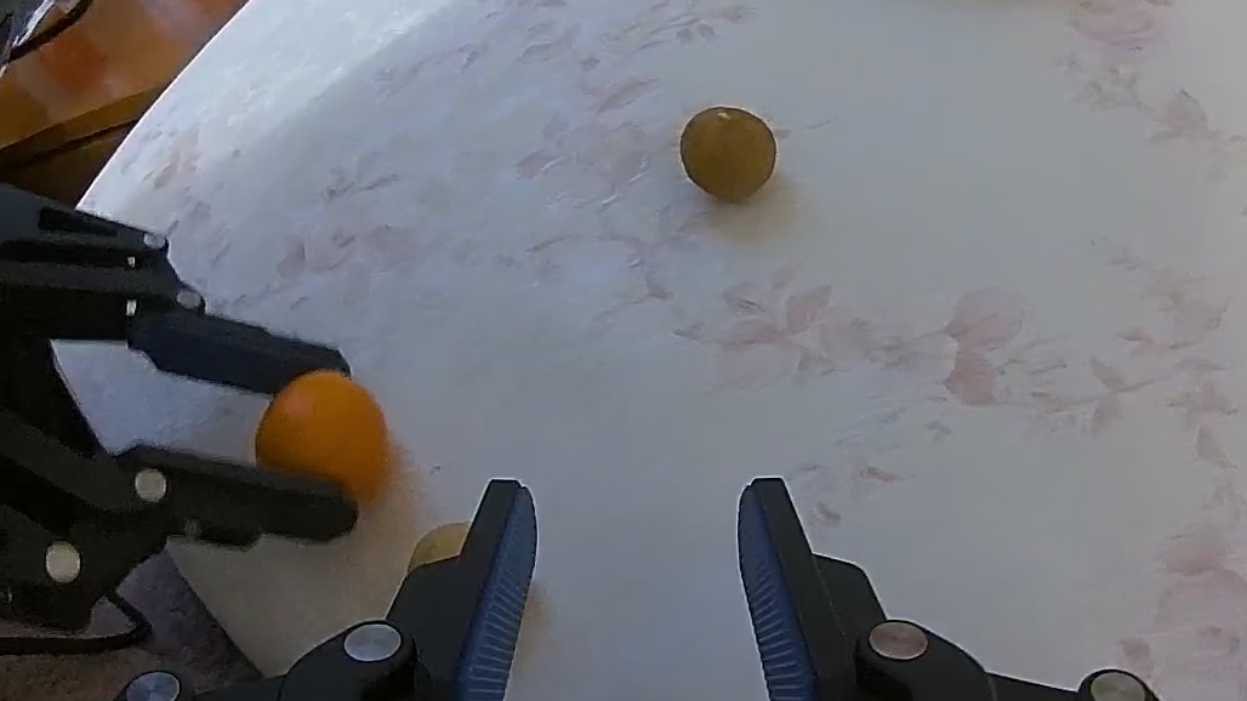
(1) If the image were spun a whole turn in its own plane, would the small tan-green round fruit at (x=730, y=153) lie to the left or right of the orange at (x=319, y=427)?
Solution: right
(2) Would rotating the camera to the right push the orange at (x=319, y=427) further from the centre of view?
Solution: yes
